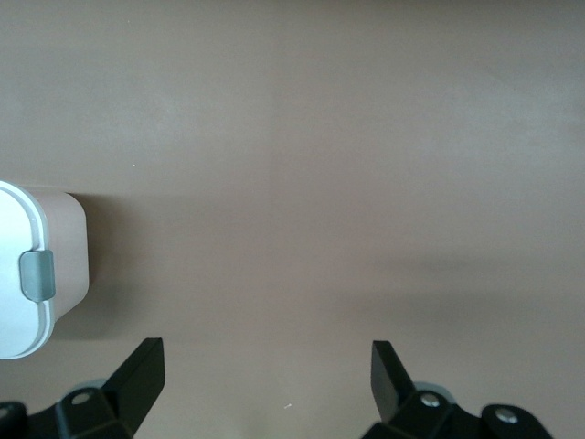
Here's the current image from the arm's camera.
For this image, determine the depth of pixel (377, 178).
1. 1778 mm
2. 1011 mm
3. 575 mm
Answer: 3
I want to know how far pixel (489, 372) is from the camera.
1. 72 mm
2. 622 mm
3. 303 mm
4. 147 mm
Answer: 2
What depth does the camera see pixel (437, 240) at?
1. 355 mm
2. 589 mm
Answer: 2
what's the real distance pixel (489, 372) to pixel (377, 178)
1. 570 mm
2. 402 mm
Answer: 2
What's the distance to pixel (251, 398) from the camera position?
1. 409 mm
2. 632 mm
Answer: 2
What depth would a depth sensor at the camera report for pixel (241, 165)?
1. 267 mm
2. 573 mm
Answer: 2
How distant is pixel (251, 398) from pixel (241, 165)?
1. 251 mm
2. 413 mm
Answer: 2
Could you tell me how far apart pixel (196, 389) and pixel (437, 240) really are?
1. 3679 mm
2. 966 mm
3. 495 mm
4. 1885 mm
Answer: 3
